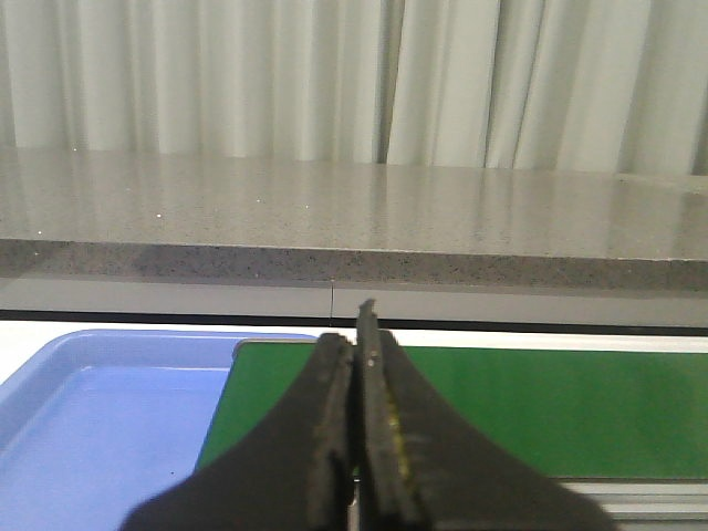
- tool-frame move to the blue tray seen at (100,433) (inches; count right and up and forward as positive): (-7.6, -8.4, 9.9)
